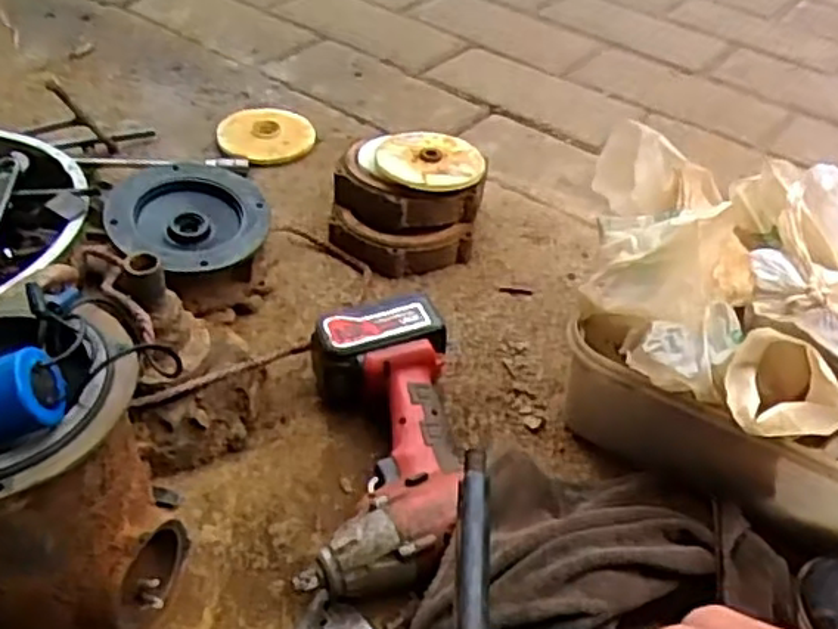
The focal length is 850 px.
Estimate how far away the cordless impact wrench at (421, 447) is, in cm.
63.2
